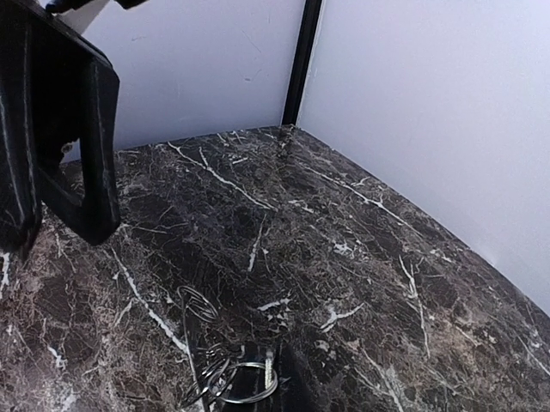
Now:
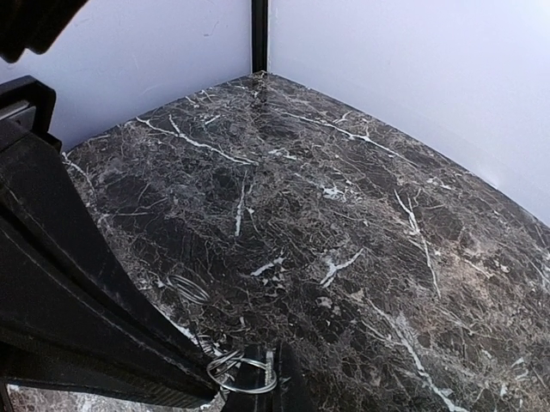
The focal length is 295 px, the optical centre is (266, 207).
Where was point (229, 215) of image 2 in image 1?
[244, 251]
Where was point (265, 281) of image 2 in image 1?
[269, 316]
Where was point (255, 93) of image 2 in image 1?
[283, 145]
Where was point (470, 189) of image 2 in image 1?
[469, 264]
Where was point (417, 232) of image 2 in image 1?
[415, 296]
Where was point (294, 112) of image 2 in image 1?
[316, 169]
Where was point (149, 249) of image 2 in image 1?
[164, 266]
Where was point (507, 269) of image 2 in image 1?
[495, 341]
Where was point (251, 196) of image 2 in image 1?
[267, 238]
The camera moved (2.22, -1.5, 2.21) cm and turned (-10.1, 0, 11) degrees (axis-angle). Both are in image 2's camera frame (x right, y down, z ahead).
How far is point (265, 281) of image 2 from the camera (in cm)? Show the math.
Match in image 1: (269, 316)
Lens distortion: too large to triangulate
Depth by eye ≈ 29.2 cm
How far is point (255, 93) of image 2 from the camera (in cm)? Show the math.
Match in image 1: (283, 145)
Lens distortion: small
Corrected for the turn = (283, 145) rotated by (10.1, 0, -11) degrees = (266, 86)
Shift in x = 266 − 255 = 11 px
Pixels from centre = 266 − 266 = 0 px
Depth = (focal length × move right − pixels from centre × move ahead) / shift = (295 × 2.22 − 0 × 2.21) / 11 = (654.9 − 0) / 11 = 654.9 / 11 = 59.5 cm
